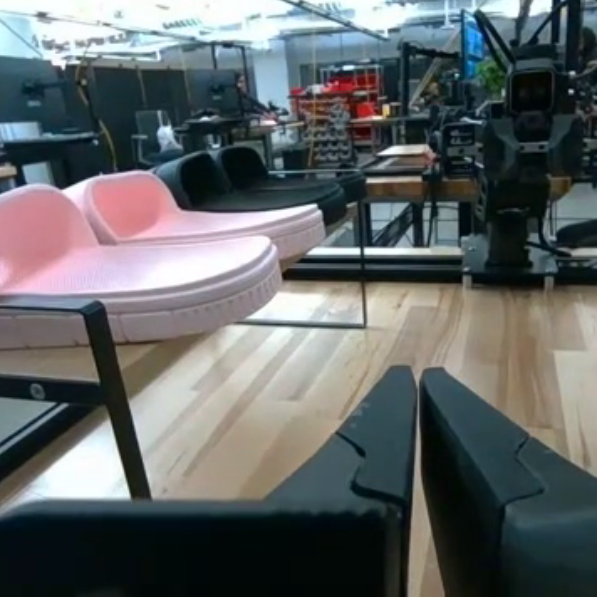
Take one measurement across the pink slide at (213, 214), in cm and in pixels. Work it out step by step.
Real size ≈ 15.1 cm
Endpoints: (76, 203), (322, 224)
Apparent size = √((322 − 76)² + (224 − 203)²) = 247 px
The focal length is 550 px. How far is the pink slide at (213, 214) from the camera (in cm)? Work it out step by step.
Distance from the camera = focal length × real size / apparent size = 550 × 15.1 / 247 = 33.6 cm
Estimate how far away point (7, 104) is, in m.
3.632
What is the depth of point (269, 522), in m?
0.035
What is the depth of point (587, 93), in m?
0.579
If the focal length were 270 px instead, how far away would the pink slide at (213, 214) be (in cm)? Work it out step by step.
Distance from the camera = focal length × real size / apparent size = 270 × 15.1 / 247 = 16.5 cm
